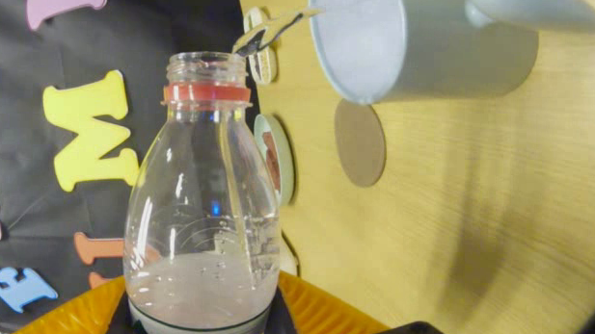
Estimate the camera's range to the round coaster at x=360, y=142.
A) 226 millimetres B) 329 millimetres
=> B
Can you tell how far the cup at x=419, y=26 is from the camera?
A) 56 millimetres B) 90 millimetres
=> B
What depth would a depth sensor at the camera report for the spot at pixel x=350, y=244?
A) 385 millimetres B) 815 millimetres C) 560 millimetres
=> A
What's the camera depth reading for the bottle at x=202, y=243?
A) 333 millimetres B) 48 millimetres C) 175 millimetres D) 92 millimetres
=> D
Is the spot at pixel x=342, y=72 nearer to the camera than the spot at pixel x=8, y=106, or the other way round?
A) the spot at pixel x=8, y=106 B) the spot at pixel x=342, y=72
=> B
